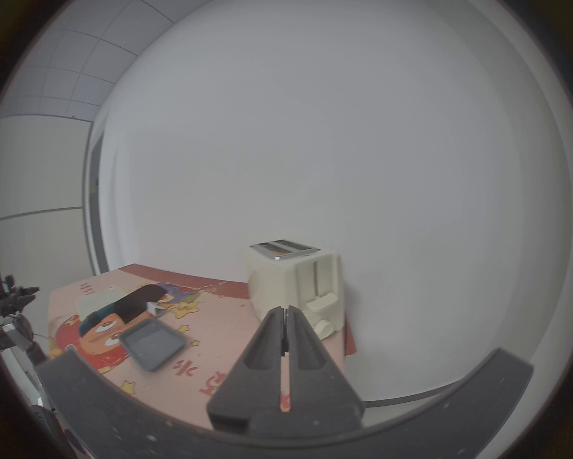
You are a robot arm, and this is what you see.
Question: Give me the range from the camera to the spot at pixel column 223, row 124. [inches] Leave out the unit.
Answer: 18.7

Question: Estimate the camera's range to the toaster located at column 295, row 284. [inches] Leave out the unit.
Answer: 8.3

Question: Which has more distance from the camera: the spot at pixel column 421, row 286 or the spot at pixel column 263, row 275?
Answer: spot at pixel column 421, row 286

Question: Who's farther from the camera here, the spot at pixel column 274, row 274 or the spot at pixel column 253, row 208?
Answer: spot at pixel column 253, row 208

